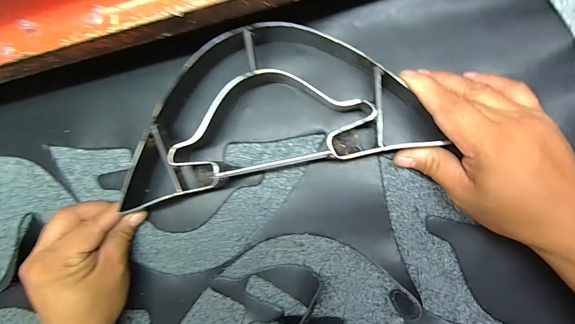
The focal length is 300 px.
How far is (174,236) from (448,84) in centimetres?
26.4

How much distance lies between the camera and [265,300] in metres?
0.26

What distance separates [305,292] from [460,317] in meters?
0.12

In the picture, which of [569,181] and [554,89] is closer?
[569,181]

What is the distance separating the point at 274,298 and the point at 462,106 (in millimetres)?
210

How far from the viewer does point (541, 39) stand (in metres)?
0.24

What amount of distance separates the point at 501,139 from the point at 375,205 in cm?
10.1

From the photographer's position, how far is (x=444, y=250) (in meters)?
0.24

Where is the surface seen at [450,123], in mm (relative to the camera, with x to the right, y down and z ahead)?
(107, -25, 199)

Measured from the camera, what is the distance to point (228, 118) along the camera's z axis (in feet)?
0.90

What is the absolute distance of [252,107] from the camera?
270 mm

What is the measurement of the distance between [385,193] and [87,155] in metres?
0.28

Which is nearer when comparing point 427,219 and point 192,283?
point 427,219

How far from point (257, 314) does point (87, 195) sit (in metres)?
0.20

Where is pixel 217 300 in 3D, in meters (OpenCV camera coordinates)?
(-0.063, 0.124, 0.271)

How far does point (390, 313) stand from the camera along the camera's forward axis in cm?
24.9

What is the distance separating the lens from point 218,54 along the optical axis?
276 mm

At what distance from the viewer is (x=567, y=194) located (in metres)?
0.18

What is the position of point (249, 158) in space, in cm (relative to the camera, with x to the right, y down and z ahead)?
(-3.4, -0.3, 27.4)

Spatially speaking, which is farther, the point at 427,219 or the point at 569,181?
the point at 427,219

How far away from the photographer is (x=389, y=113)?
9.88 inches
